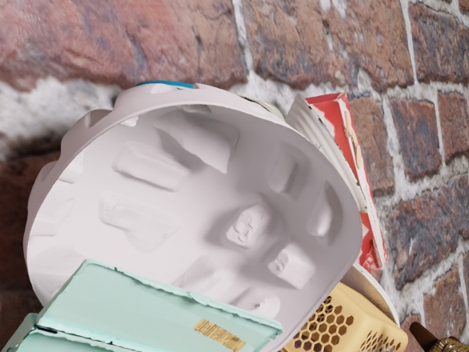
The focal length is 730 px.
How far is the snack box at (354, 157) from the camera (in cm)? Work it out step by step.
Edge pixels: (325, 94), (383, 266)
Real size ≈ 26.8 cm
Size in pixels = √((383 − 325)² + (266 − 94)²) = 182 px
Depth = focal length × real size ÷ size in pixels = 730 × 26.8 ÷ 182 = 107.5 cm
